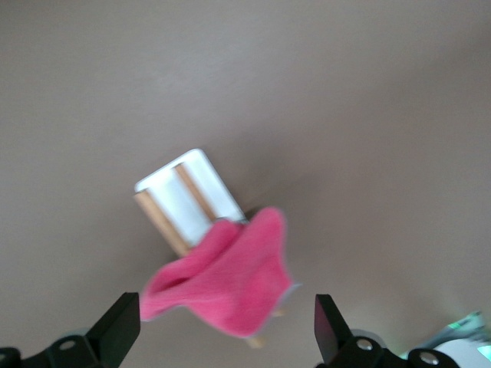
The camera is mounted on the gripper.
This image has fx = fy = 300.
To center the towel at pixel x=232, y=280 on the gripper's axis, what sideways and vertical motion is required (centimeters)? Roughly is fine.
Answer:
1cm to the left; 5cm down
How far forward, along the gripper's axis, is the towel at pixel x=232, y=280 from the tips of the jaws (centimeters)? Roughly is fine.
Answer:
16cm
